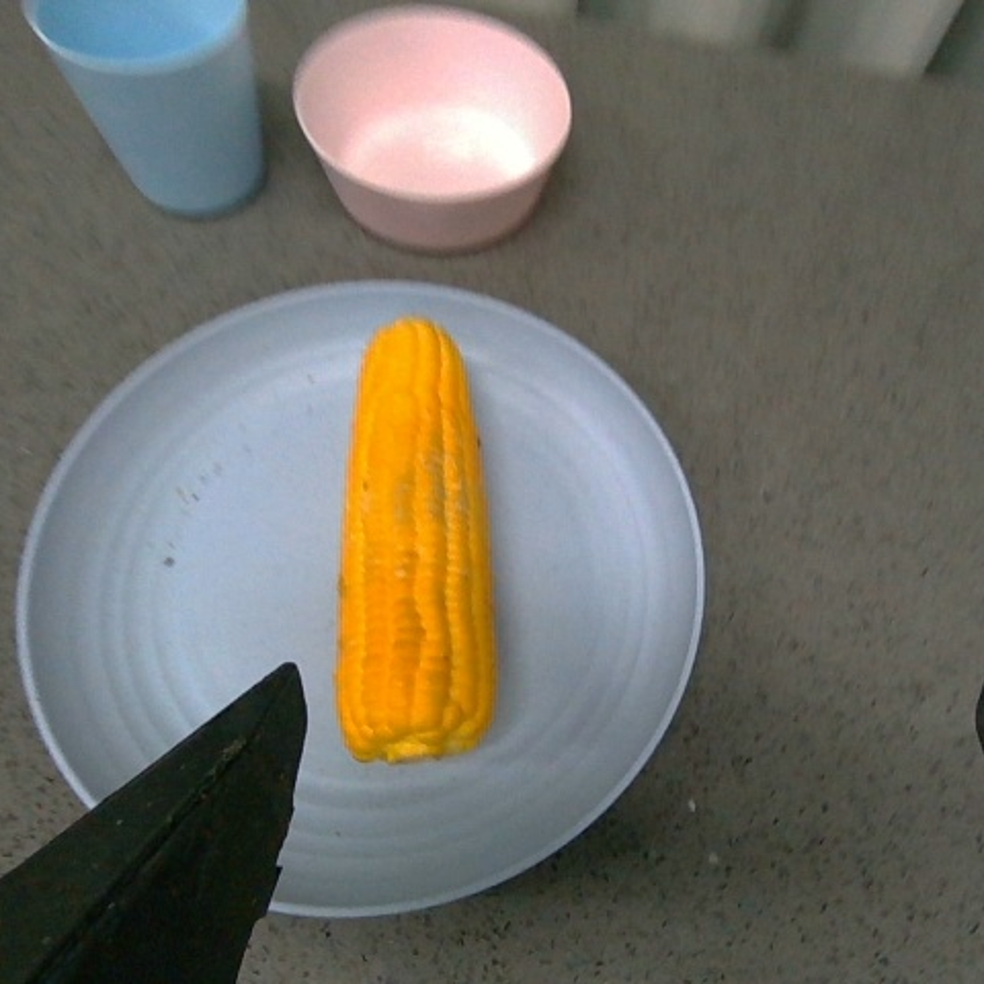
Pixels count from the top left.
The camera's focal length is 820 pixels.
Which sits nearest the claw tips: the corn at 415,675 or the cup at 158,70? the corn
Hey, is the bowl at 431,111 within 8.9in of your fingertips right now? no
